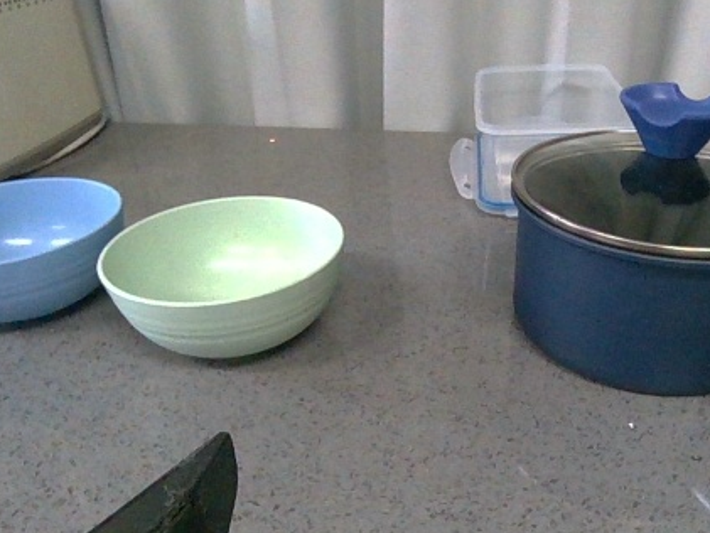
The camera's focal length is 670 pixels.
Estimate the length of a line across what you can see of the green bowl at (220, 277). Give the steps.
True size: about 12.8 cm
Edges: (100, 277), (338, 277)
Apparent size = 338 - 100 = 238 px
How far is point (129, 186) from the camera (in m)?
0.625
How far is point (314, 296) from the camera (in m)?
0.375
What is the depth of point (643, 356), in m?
0.347
